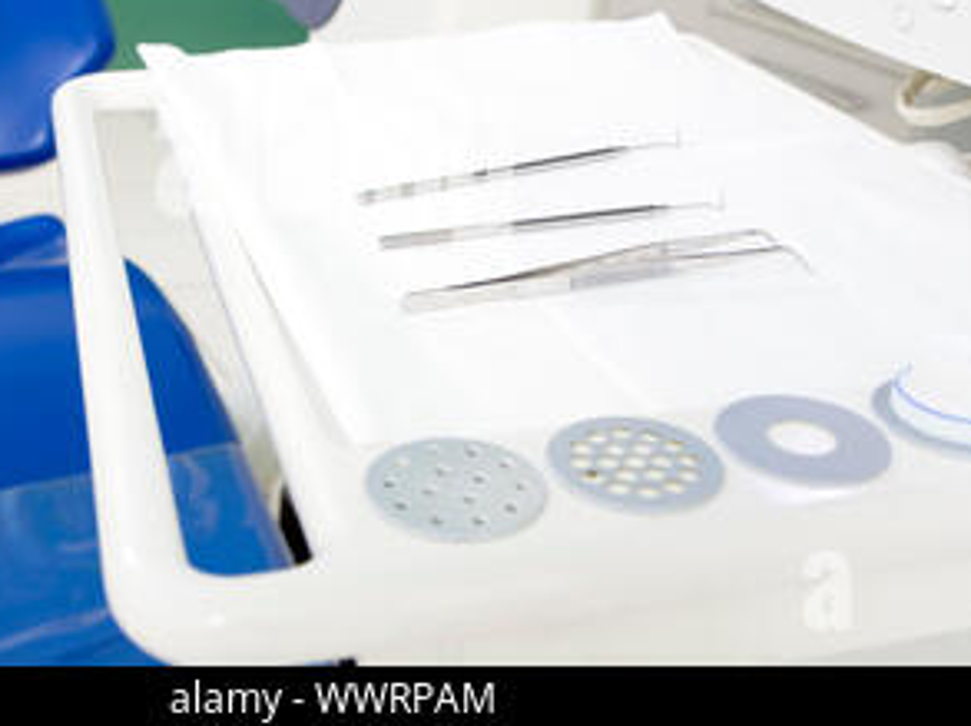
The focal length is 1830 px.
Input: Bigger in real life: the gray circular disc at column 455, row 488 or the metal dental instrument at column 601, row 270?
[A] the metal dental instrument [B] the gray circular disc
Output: A
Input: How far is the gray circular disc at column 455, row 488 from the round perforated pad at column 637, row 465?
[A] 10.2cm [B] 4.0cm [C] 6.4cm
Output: C
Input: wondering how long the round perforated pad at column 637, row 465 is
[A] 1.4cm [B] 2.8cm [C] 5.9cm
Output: C
